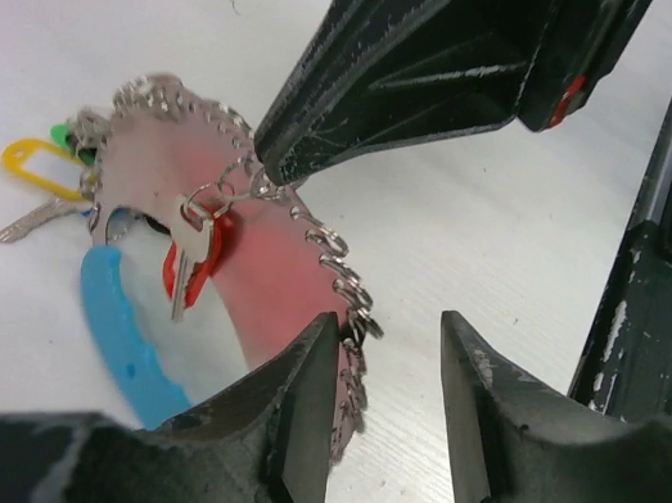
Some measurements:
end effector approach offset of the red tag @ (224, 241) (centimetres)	4
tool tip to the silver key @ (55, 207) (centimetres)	19
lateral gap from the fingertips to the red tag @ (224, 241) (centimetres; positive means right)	-6
